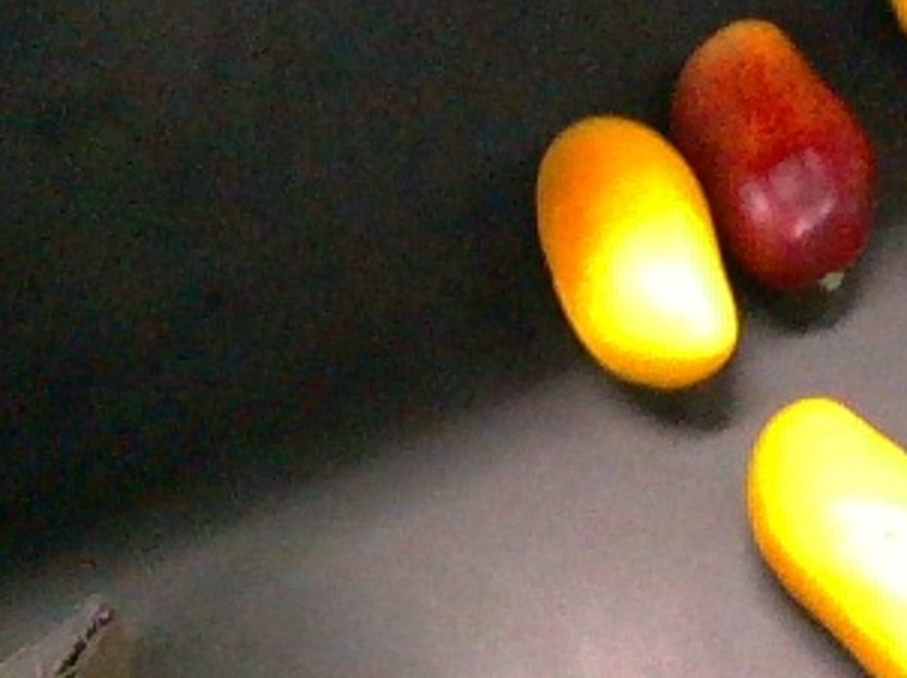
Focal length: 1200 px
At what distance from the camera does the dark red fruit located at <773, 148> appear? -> 0.431 meters.
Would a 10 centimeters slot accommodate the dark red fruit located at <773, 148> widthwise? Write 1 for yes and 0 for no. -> 1
